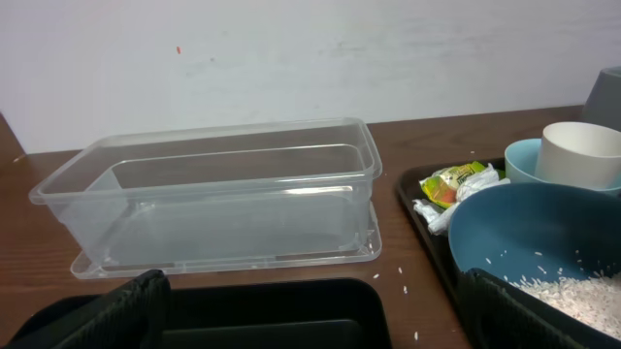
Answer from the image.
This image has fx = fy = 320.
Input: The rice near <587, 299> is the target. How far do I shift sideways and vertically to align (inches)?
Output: right: 8.8 and down: 5.1
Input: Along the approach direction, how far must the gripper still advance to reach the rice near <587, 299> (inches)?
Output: 4.4
